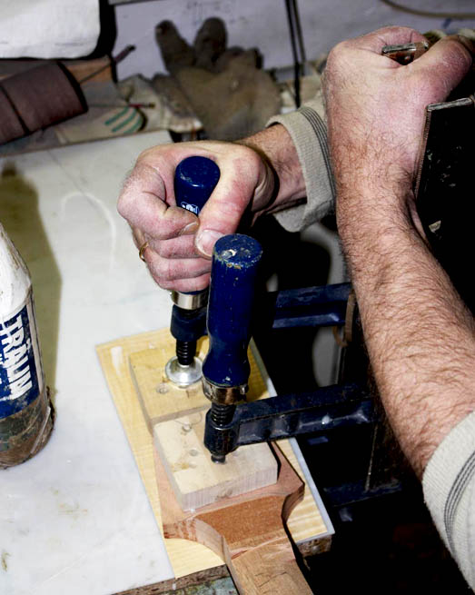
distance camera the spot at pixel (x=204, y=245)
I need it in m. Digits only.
0.722

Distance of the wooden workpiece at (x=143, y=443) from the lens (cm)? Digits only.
80.4

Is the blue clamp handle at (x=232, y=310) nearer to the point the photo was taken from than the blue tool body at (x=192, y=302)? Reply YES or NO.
YES.

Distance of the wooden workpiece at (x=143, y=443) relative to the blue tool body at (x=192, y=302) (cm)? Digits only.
12.9

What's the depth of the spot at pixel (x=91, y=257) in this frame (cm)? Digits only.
96.0

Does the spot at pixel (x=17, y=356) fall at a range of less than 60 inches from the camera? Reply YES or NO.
YES.

